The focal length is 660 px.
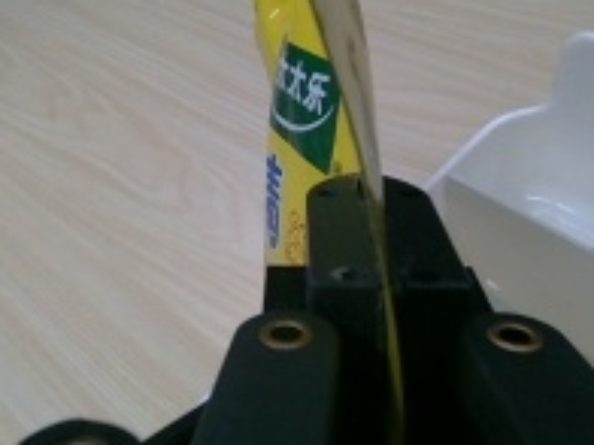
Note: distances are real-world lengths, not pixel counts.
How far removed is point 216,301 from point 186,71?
0.601 feet

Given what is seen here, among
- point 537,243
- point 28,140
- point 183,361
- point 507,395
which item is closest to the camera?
point 507,395

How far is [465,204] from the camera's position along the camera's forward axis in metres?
0.25

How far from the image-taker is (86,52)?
47.1cm

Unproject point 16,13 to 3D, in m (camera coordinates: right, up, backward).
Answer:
(-0.232, 0.173, -0.532)

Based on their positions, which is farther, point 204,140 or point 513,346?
point 204,140

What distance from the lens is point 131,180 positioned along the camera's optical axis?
378 millimetres

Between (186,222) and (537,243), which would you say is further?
(186,222)

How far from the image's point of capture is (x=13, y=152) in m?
0.42

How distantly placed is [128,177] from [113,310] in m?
0.09

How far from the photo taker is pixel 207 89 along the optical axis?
413 mm

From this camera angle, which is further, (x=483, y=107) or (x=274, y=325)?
(x=483, y=107)

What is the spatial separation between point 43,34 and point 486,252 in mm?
396

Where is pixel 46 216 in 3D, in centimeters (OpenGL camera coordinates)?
(-14.3, 0.4, -37.6)

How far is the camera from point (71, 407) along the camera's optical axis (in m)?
0.30

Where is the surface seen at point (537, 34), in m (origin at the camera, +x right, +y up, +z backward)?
(0.140, 0.109, -0.376)

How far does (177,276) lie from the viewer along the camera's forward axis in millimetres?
328

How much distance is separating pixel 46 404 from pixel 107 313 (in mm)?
48

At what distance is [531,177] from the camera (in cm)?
28.9

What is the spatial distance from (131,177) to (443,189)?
0.20 m

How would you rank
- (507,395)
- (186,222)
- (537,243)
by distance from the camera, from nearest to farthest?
(507,395) → (537,243) → (186,222)

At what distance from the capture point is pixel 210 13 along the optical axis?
0.47 meters

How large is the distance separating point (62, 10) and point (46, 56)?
58 millimetres
